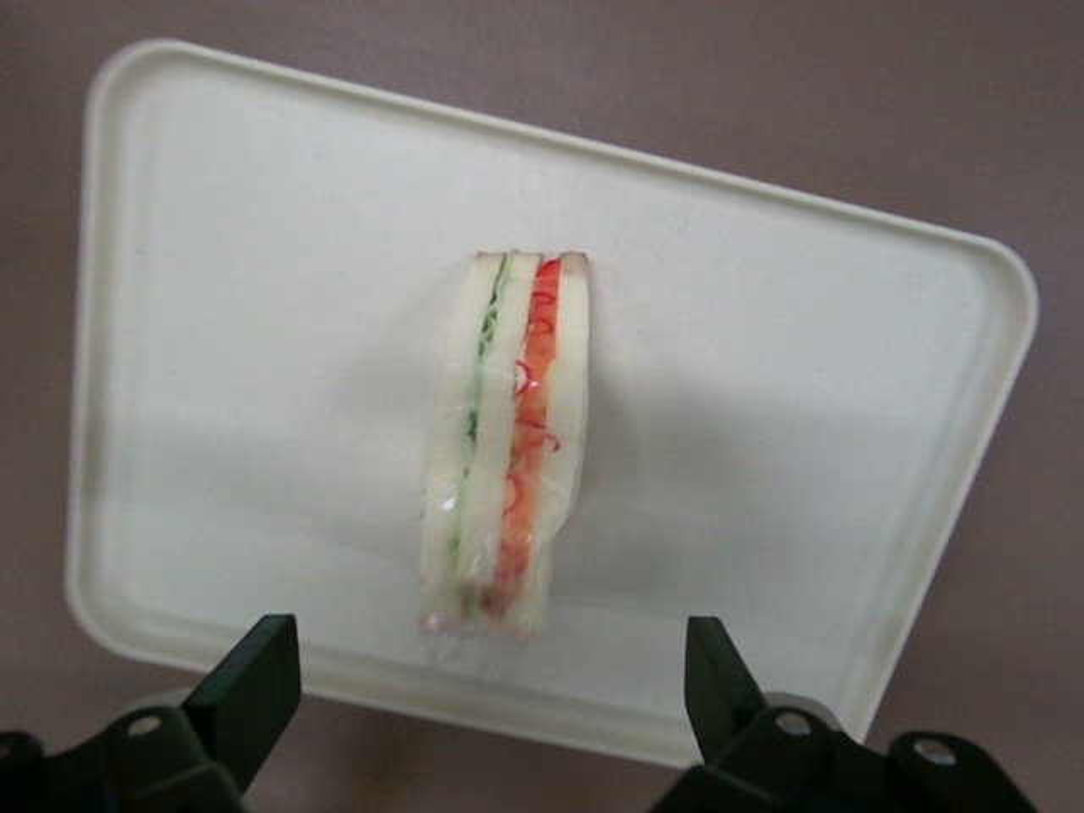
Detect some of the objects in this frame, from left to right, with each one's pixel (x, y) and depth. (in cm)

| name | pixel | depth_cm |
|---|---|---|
| wrapped sandwich | [507, 432] | 21.2 |
| white plastic tray | [798, 398] | 28.1 |

